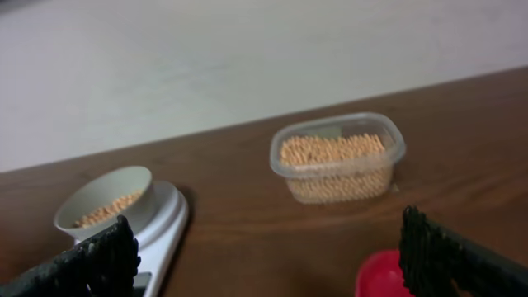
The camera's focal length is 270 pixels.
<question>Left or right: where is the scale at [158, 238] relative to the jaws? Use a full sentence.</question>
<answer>Horizontally, the scale at [158, 238] is offset from the gripper to the left.</answer>
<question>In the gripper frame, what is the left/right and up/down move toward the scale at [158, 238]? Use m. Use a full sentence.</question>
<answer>Aligning the claw with the scale at [158, 238] in the tool frame takes 0.131 m to the left and 0.173 m down.</answer>
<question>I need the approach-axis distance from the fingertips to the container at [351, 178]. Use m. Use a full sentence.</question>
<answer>For the fingertips to be even with the container at [351, 178], the arm must advance 0.201 m.</answer>
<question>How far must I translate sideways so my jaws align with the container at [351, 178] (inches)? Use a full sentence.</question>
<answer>Centering the tool tip on the container at [351, 178] calls for a sideways translation of 4.1 in to the right.</answer>
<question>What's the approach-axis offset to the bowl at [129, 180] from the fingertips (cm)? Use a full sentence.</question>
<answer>For the fingertips to be even with the bowl at [129, 180], the arm must advance 26.6 cm.</answer>
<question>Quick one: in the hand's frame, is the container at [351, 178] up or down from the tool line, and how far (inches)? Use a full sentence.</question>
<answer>In the gripper's frame, the vertical correction needed to align with the container at [351, 178] is 3.7 in down.</answer>
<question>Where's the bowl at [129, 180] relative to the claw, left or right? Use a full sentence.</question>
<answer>Horizontally, the bowl at [129, 180] is offset from the gripper to the left.</answer>
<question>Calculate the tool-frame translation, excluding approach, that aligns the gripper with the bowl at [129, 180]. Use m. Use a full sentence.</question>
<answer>In the gripper's own frame, pointing the fingers straight at the bowl at [129, 180] calls for a shift of 0.198 m to the left and 0.137 m down.</answer>
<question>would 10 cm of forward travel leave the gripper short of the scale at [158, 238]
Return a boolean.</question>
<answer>True</answer>
